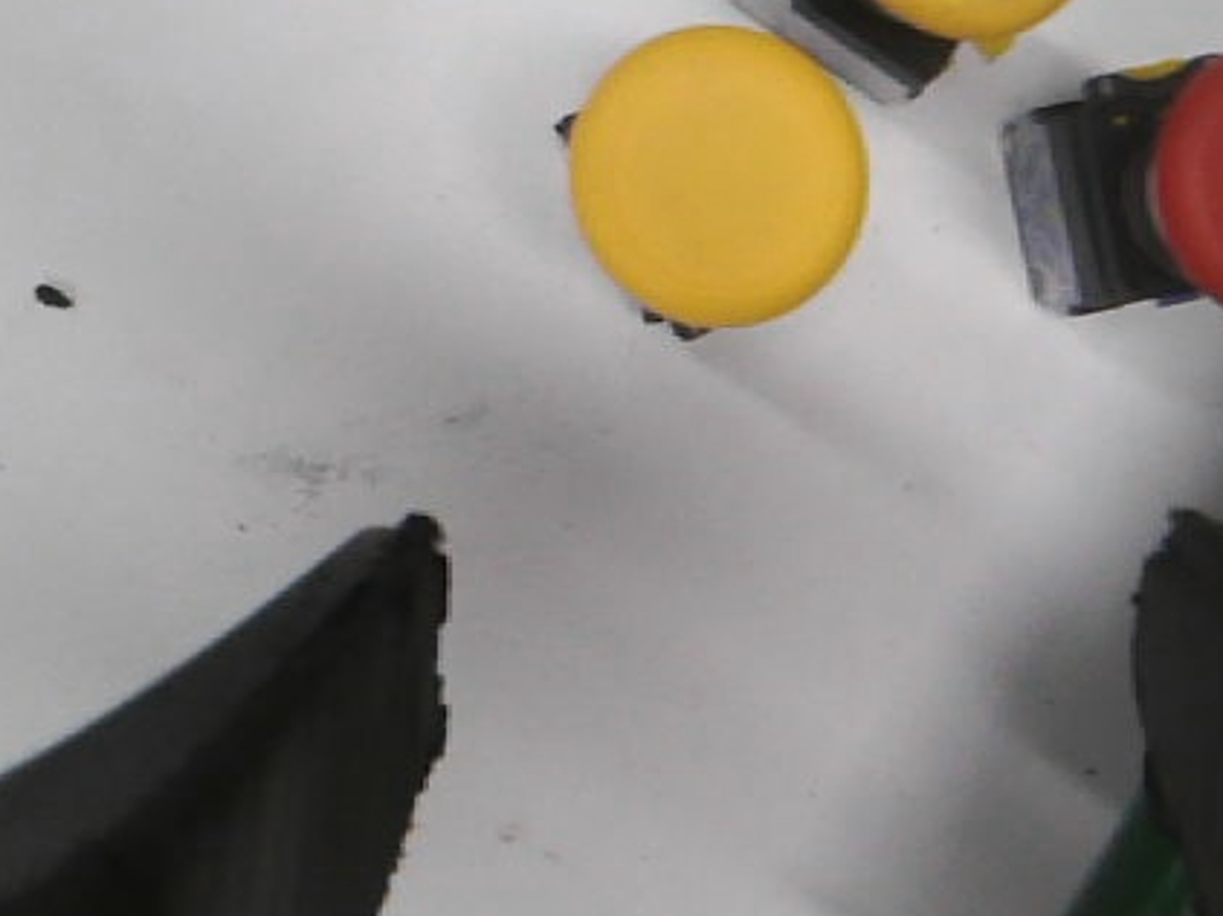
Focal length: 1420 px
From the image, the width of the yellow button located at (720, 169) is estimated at 38 mm.
